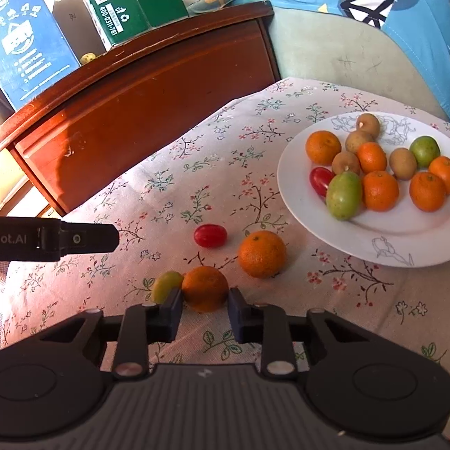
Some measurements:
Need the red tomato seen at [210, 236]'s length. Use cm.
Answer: ~2.7 cm.
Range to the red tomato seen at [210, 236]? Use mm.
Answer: ~205 mm.
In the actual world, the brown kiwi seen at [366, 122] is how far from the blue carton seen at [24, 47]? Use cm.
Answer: ~48.7 cm.
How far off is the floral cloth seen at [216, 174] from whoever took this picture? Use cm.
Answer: ~27.9 cm.
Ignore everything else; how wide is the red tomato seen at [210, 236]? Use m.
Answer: ~0.019 m.
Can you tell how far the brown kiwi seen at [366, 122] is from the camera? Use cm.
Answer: ~20.1 cm.
